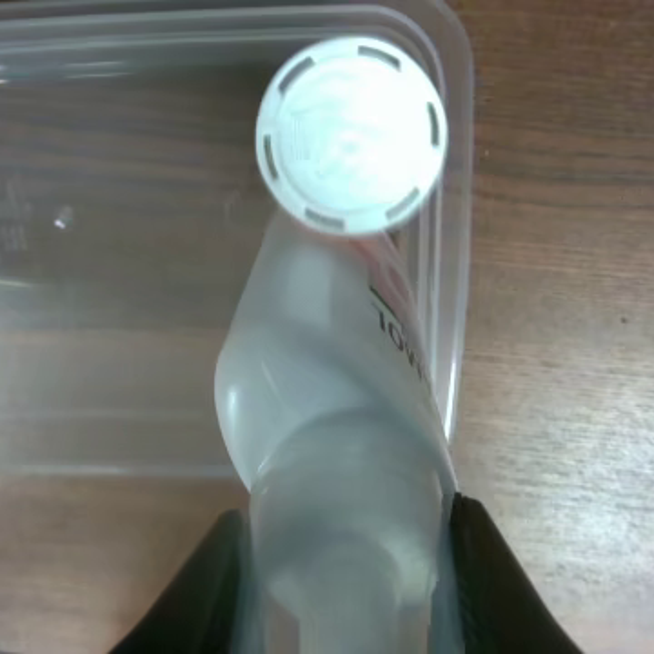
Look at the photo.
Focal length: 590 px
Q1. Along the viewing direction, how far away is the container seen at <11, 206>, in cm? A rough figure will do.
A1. 27

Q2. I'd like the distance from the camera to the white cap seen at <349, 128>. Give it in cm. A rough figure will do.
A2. 10

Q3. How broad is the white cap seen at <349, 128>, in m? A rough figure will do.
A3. 0.03

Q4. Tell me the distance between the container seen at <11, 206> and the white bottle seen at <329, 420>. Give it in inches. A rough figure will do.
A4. 9

